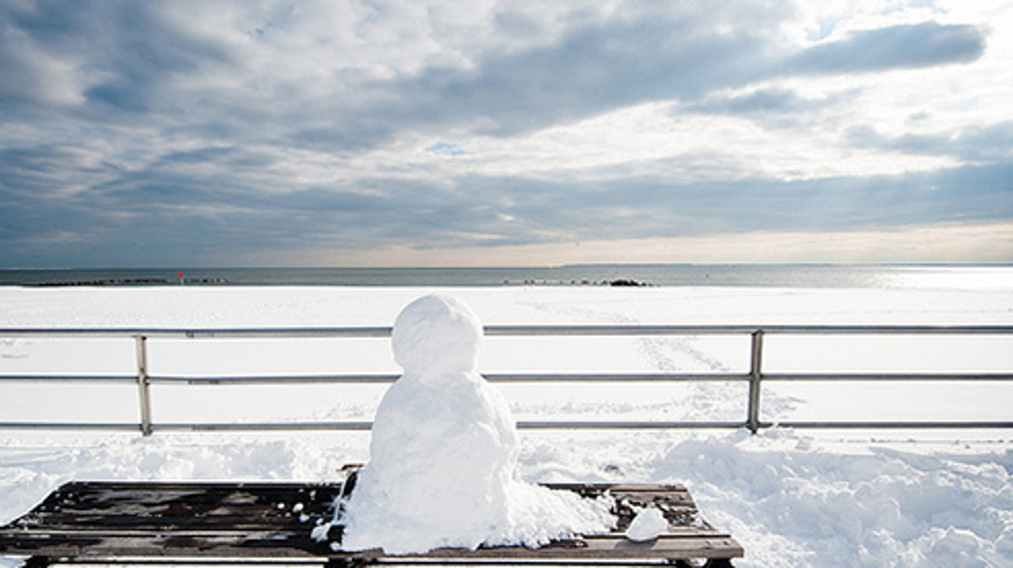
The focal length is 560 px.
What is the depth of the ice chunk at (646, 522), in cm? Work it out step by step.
Edge pixels: (625, 530), (668, 530)
Actual span ≈ 21.0 cm
Apparent span = 668 - 625 = 43 px
Distance from the camera = focal length × actual span / apparent span = 560 × 21.0 / 43 = 273.5 cm
